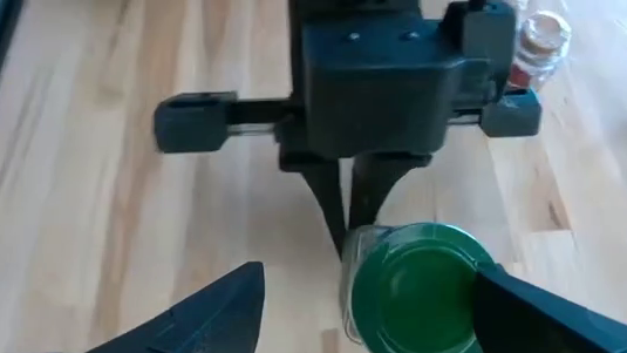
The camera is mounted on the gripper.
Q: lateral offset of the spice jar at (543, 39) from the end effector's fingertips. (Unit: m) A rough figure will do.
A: 0.13 metres right.
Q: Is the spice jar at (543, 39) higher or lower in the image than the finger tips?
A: The spice jar at (543, 39) is higher in the image.
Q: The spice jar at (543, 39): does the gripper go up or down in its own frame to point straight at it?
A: Go up.
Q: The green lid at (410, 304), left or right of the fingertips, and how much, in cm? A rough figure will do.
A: 1 centimetre right.
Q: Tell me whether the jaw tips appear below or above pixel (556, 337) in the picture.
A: The jaw tips appear above pixel (556, 337) in the picture.
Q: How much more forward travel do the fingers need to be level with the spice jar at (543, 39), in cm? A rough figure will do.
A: Approx. 17 centimetres.
